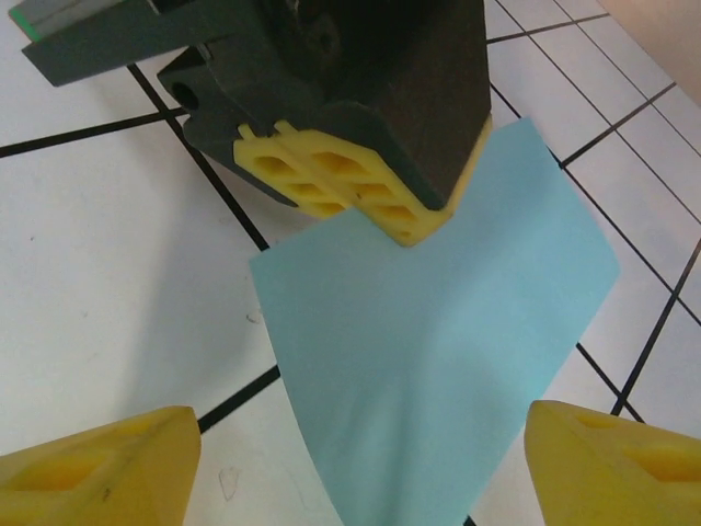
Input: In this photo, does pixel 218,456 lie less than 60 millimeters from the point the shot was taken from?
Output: No
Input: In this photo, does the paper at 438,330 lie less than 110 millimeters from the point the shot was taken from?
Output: No
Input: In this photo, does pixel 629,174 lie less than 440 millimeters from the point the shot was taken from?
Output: Yes
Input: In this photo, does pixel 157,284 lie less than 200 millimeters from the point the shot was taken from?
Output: Yes
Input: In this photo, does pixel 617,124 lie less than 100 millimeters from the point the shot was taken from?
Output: No
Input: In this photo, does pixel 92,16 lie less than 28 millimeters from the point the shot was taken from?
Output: No
